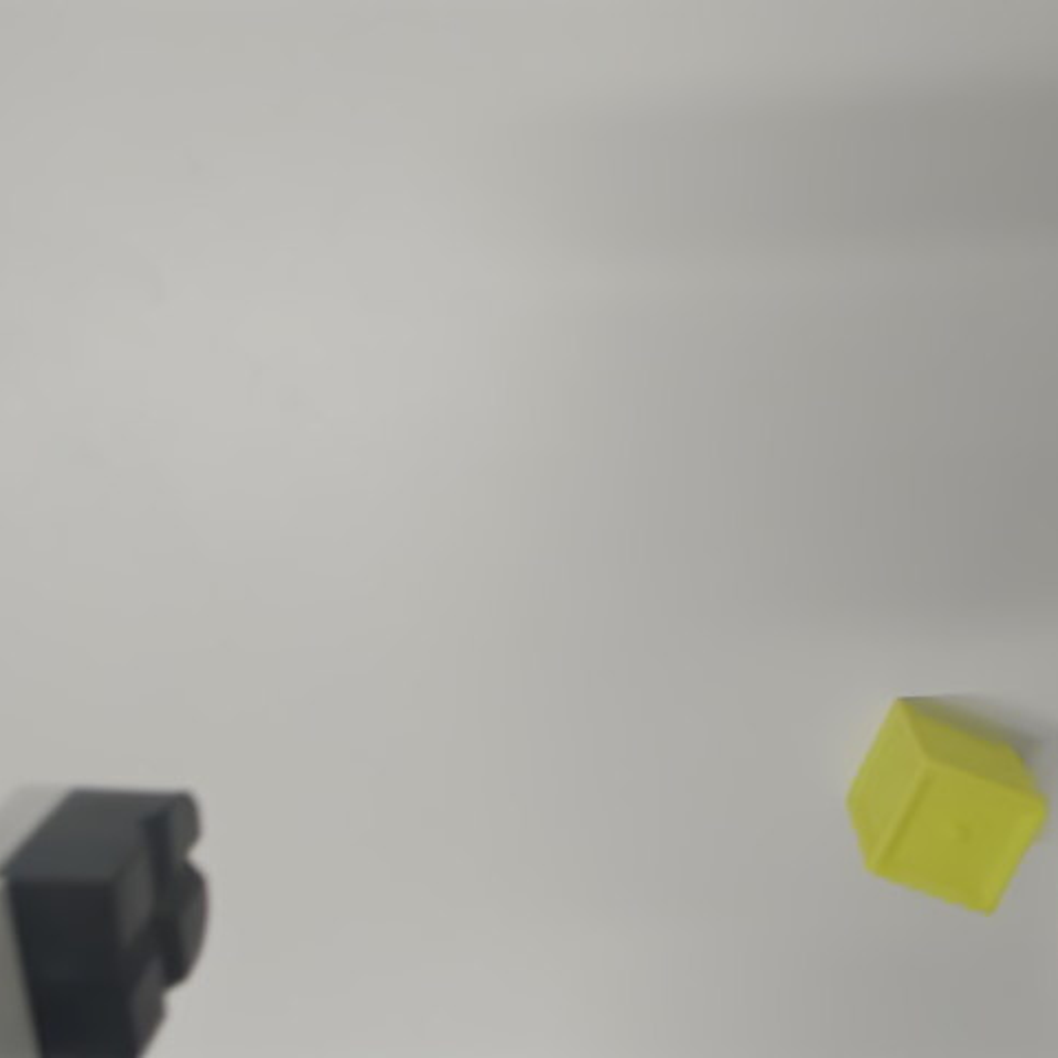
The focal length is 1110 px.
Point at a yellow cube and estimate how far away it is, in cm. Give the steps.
Position in the image: (948, 810)
Endpoints: (861, 772), (1026, 847)
Span in pixels = sqrt((1026 - 861)**2 + (847 - 772)**2) = 181 px
Physical span ~ 7.1 cm
Distance from the camera = focal length * physical span / span in pixels = 1110 * 7.1 / 181 = 43.5 cm
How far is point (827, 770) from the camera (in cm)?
48.9
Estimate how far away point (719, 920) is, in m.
0.509
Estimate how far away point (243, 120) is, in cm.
42.1
